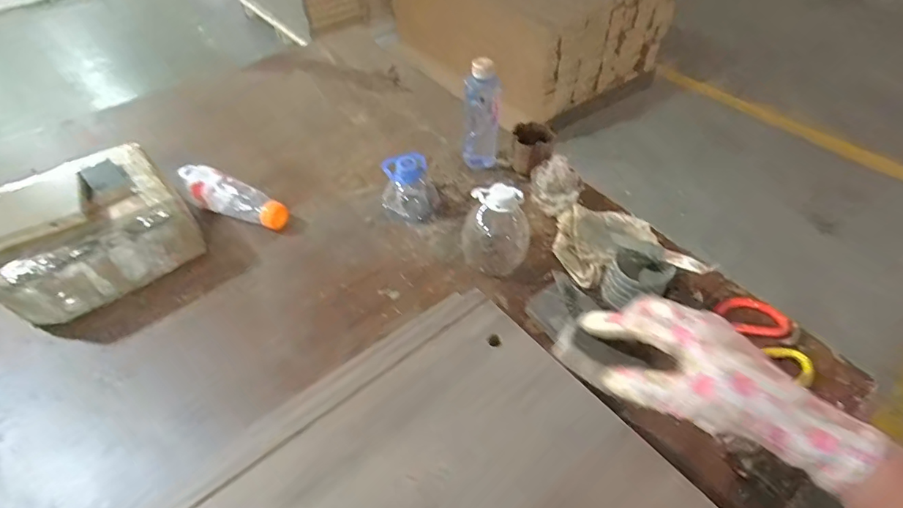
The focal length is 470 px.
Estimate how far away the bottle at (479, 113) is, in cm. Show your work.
Edges: (483, 56), (480, 169)
Actual size: about 18.5 cm
Apparent size = sqrt((483 - 480)^2 + (169 - 56)^2) = 113 px
Depth = focal length * actual size / apparent size = 470 * 18.5 / 113 = 76.9 cm
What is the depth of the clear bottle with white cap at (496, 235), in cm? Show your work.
Edges: (496, 182), (496, 277)
Actual size: about 12.8 cm
Apparent size = 277 - 182 = 95 px
Depth = focal length * actual size / apparent size = 470 * 12.8 / 95 = 63.3 cm
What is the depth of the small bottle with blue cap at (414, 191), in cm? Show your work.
Edges: (412, 151), (412, 221)
Actual size: about 10.7 cm
Apparent size = 221 - 151 = 70 px
Depth = focal length * actual size / apparent size = 470 * 10.7 / 70 = 71.8 cm
